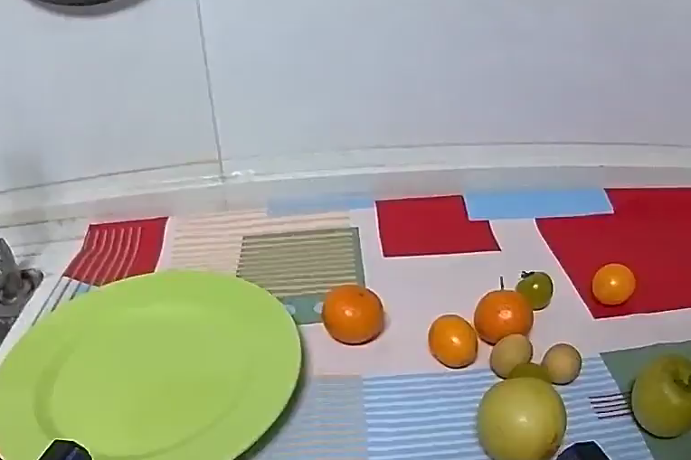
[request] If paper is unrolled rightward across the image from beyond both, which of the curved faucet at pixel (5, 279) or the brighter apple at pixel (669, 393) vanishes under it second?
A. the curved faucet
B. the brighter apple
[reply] B
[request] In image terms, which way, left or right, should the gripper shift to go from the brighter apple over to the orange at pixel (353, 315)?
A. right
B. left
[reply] B
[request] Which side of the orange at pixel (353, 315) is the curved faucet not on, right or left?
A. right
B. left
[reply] A
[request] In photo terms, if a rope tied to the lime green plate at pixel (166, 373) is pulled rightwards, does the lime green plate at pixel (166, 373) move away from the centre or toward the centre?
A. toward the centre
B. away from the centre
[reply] A
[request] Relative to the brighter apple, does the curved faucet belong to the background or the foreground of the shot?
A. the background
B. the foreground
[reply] A
